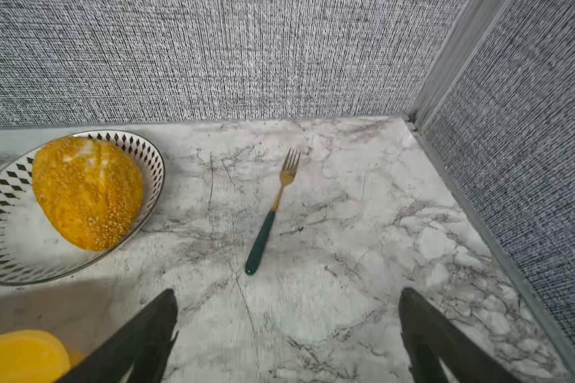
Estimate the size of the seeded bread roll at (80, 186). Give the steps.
Actual size ≈ 12.7 cm
Opposite edges: (35, 158), (133, 219)
Size in the image = sqrt((133 - 35)^2 + (219 - 158)^2) = 115 px
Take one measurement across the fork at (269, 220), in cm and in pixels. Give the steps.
Actual size ≈ 20.7 cm
Opposite edges: (249, 275), (296, 151)
Size in the image = sqrt((296 - 249)^2 + (275 - 151)^2) = 133 px
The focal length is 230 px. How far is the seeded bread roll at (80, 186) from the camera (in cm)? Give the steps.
Depth = focal length * actual size / size in the image = 230 * 12.7 / 115 = 25.4 cm
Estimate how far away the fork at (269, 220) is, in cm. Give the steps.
Depth = focal length * actual size / size in the image = 230 * 20.7 / 133 = 35.8 cm
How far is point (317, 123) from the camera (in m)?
0.455
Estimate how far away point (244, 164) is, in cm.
38.1
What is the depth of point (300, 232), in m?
0.317
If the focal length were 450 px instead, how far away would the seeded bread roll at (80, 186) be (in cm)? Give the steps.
Depth = focal length * actual size / size in the image = 450 * 12.7 / 115 = 49.7 cm
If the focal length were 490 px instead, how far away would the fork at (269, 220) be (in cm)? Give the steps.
Depth = focal length * actual size / size in the image = 490 * 20.7 / 133 = 76.3 cm
